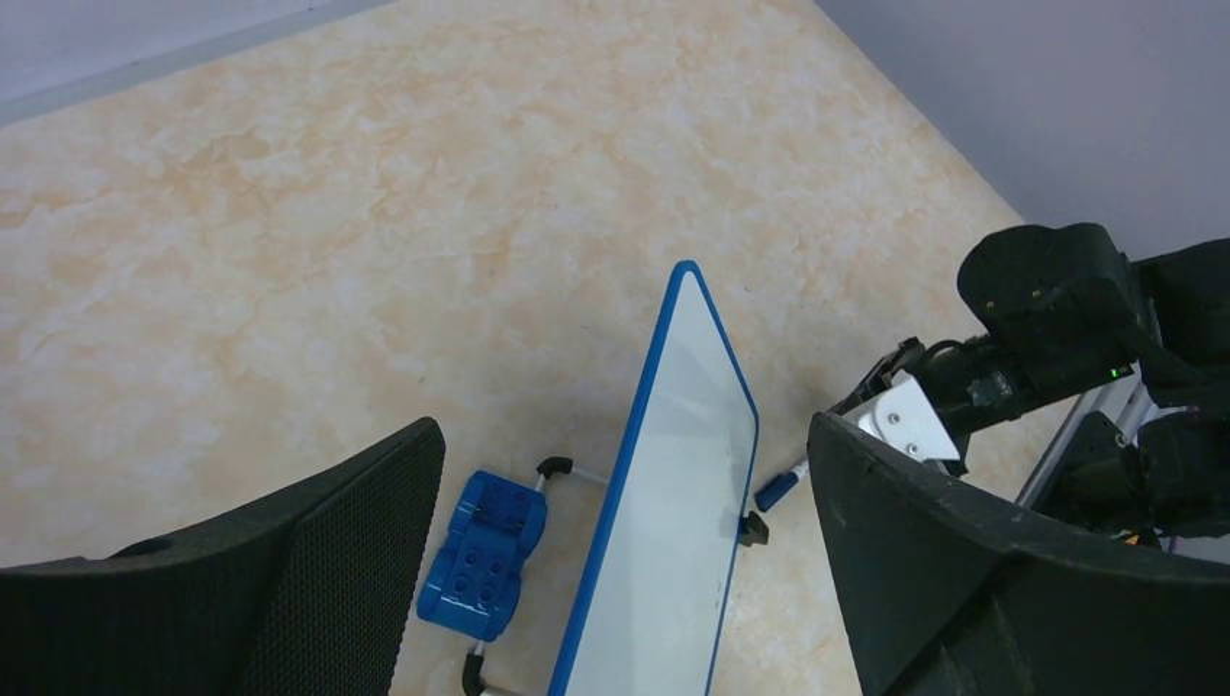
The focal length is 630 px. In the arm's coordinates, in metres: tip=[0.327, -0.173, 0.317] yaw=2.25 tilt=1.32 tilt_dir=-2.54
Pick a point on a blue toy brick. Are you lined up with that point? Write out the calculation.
Blue toy brick: pixel (483, 550)
Spot straight below the gripper: (505, 559)
Offset right in the picture ≈ -0.013 m
Offset up in the picture ≈ 0.004 m
Picture right, in the arm's axes = (cos(yaw), sin(yaw)) = (cos(2.25), sin(2.25)) = (-0.628, 0.778)
Picture up, in the arm's axes = (-sin(yaw), cos(yaw)) = (-0.778, -0.628)
Move = offset right × picture right + offset up × picture up = -0.013 × (-0.628, 0.778) + 0.004 × (-0.778, -0.628) = (0.005, -0.013) m
New position = tip + move = (0.327, -0.173) + (0.005, -0.013) = (0.332, -0.186) m
Length of the move = √(0.005² + (-0.013)²) = 0.014 m
Lined up (within 0.02 m)? 0.014 < 0.02, so yes
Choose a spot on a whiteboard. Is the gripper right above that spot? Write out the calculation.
Whiteboard: pixel (666, 506)
Spot straight below the gripper: (505, 559)
Offset right in the picture ≈ 0.067 m
Offset up in the picture ≈ 0.016 m
Picture right, in the arm's axes = (cos(yaw), sin(yaw)) = (cos(2.25), sin(2.25)) = (-0.628, 0.778)
Picture up, in the arm's axes = (-sin(yaw), cos(yaw)) = (-0.778, -0.628)
Move = offset right × picture right + offset up × picture up = 0.067 × (-0.628, 0.778) + 0.016 × (-0.778, -0.628) = (-0.055, 0.042) m
New position = tip + move = (0.327, -0.173) + (-0.055, 0.042) = (0.272, -0.131) m
Length of the move = √((-0.055)² + 0.042²) = 0.069 m
Lined up (within 0.02 m)? 0.069 ≥ 0.02, so no
